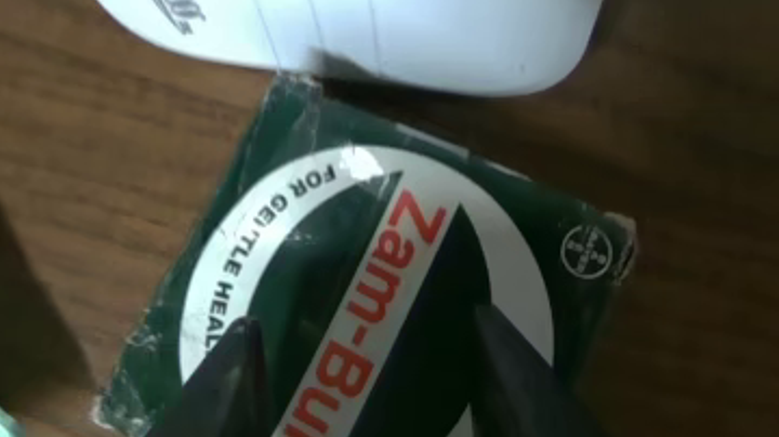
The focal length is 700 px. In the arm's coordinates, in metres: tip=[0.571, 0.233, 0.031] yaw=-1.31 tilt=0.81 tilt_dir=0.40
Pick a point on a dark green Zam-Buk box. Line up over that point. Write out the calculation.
Dark green Zam-Buk box: pixel (366, 232)
Going straight down, the gripper lands at: (357, 377)
Gap right in the picture ≈ 0.002 m
Gap up in the picture ≈ 0.021 m
Picture right, in the arm's axes = (cos(yaw), sin(yaw)) = (cos(-1.31), sin(-1.31)) = (0.258, -0.966)
Picture up, in the arm's axes = (-sin(yaw), cos(yaw)) = (0.966, 0.258)
Move = gap right × picture right + gap up × picture up = 0.002 × (0.258, -0.966) + 0.021 × (0.966, 0.258) = (0.021, 0.003) m
Target = tip + move = (0.571, 0.233) + (0.021, 0.003) = (0.592, 0.236) m
Distance to move = √(0.021² + 0.003²) = 0.021 m
Lined up before the move (within 0.02 m)? 0.021 ≥ 0.02, so no
